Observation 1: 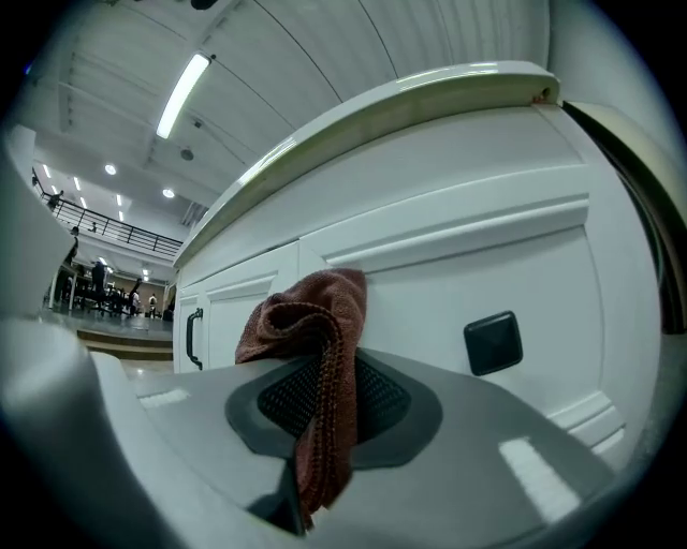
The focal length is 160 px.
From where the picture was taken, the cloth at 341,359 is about 89 millimetres away.
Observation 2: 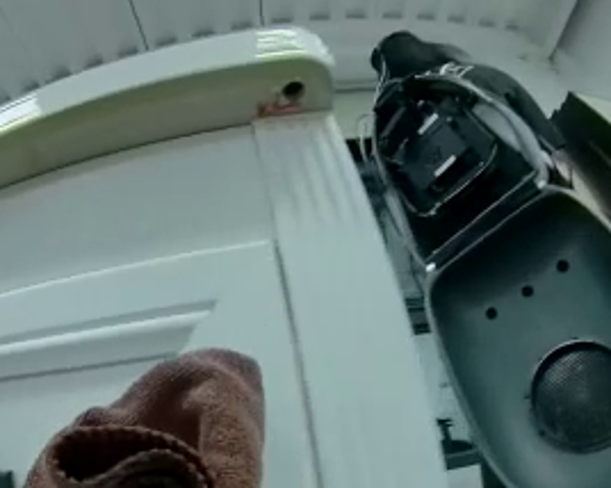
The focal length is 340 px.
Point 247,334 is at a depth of 143 millimetres.
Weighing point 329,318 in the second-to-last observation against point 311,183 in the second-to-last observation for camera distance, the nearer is point 329,318 in the second-to-last observation.
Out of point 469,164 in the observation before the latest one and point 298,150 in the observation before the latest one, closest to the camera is point 469,164 in the observation before the latest one.
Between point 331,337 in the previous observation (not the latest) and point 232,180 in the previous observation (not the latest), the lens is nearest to point 331,337 in the previous observation (not the latest).
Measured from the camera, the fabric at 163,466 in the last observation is 70 millimetres away.
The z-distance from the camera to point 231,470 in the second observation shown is 81 millimetres.
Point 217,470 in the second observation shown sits 79 millimetres from the camera.
